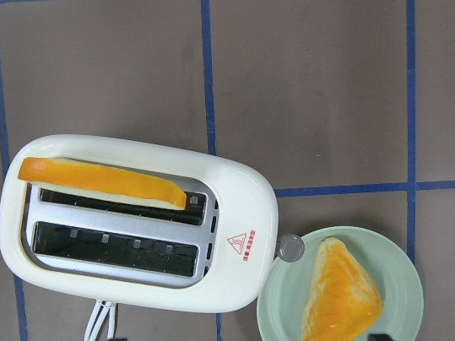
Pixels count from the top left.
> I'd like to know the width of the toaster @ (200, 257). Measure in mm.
129mm.
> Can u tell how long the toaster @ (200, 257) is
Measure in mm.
219mm.
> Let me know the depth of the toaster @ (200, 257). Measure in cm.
31.4cm.
